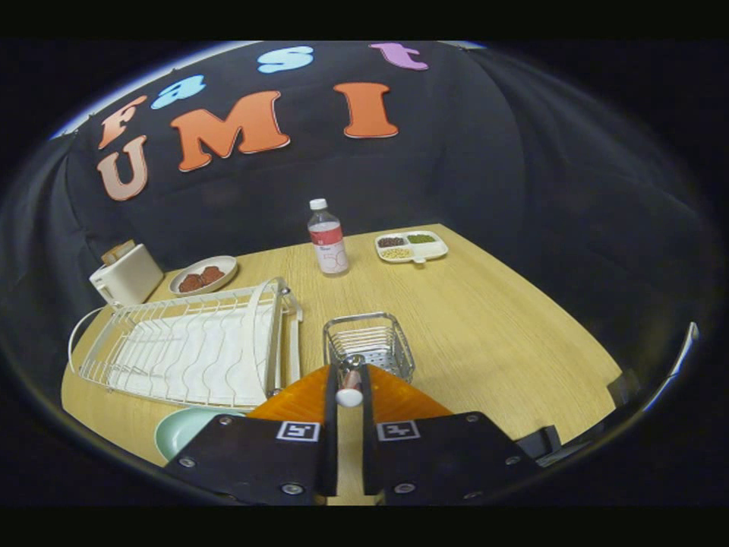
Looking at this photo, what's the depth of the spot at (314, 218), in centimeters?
41 centimeters
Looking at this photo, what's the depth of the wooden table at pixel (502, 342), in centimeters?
28 centimeters
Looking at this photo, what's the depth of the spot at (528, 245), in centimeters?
80 centimeters
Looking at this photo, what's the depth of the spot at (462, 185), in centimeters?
67 centimeters
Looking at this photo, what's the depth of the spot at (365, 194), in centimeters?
65 centimeters
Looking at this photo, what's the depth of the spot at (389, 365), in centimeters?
27 centimeters
